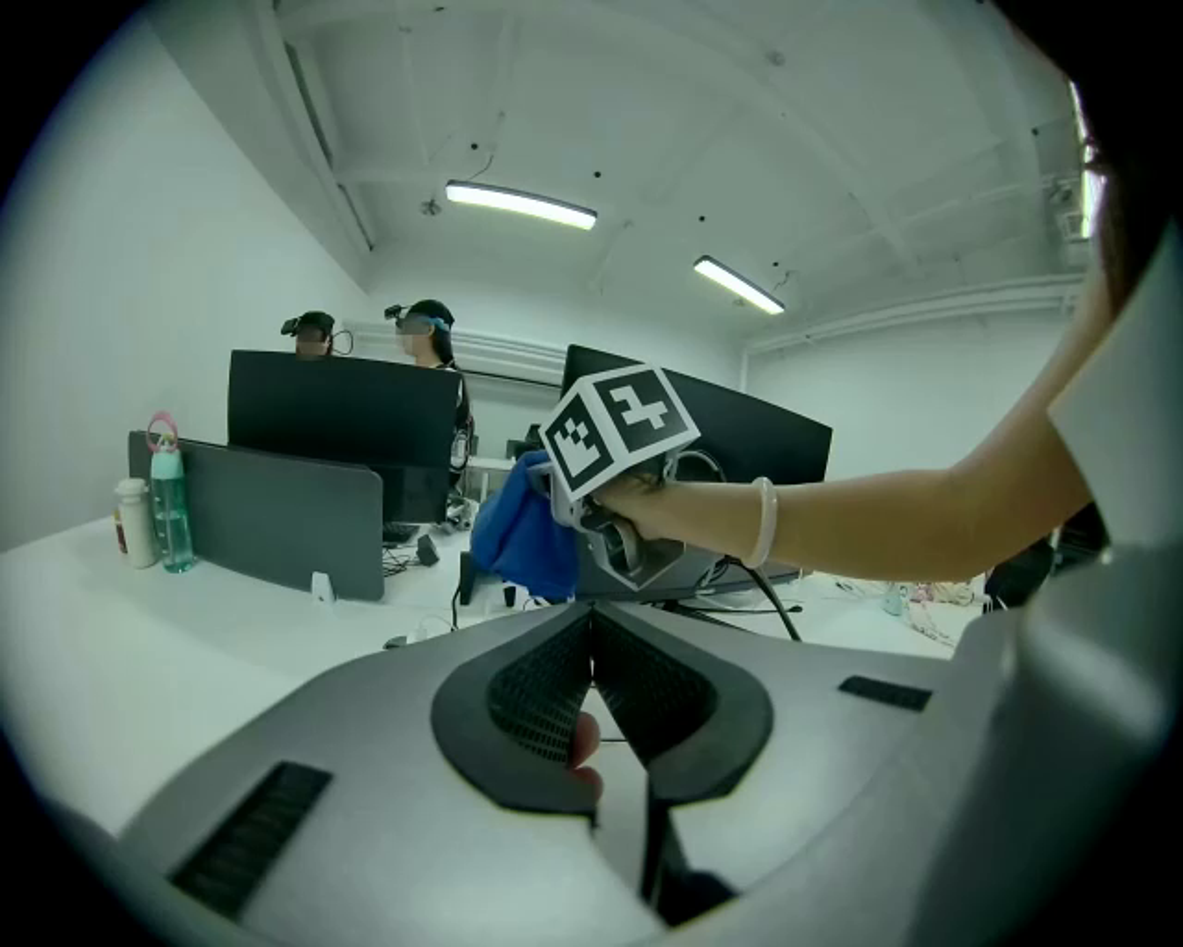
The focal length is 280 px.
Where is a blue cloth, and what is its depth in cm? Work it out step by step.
Position in the image: (520, 544)
Edges: (524, 455), (524, 587)
Span in the image = 587 − 455 = 132 px
Real span ≈ 14.4 cm
Depth = focal length × real span ÷ span in the image = 280 × 14.4 ÷ 132 = 30.5 cm
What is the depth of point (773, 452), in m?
0.459
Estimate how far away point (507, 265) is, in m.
2.742
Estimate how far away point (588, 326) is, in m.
3.113
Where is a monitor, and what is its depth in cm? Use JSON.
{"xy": [383, 415], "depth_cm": 53.0}
